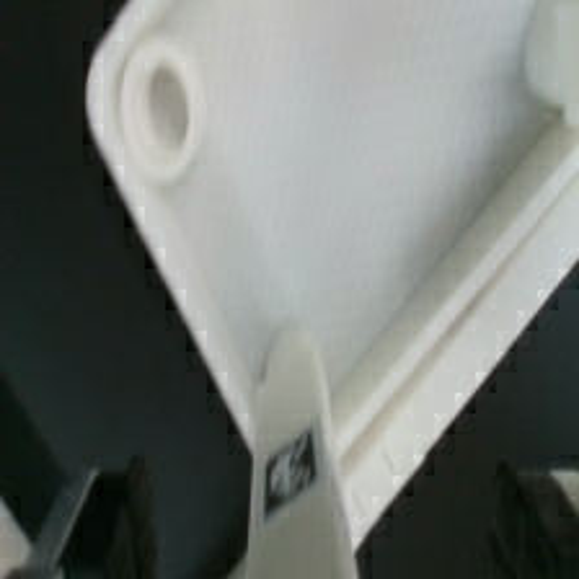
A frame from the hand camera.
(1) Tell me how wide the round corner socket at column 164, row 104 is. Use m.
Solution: 0.037 m.
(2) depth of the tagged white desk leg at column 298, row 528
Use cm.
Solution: 13.6 cm.
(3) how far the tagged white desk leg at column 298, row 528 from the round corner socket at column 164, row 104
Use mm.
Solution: 133 mm.
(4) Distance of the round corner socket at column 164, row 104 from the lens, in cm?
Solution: 20.2 cm.
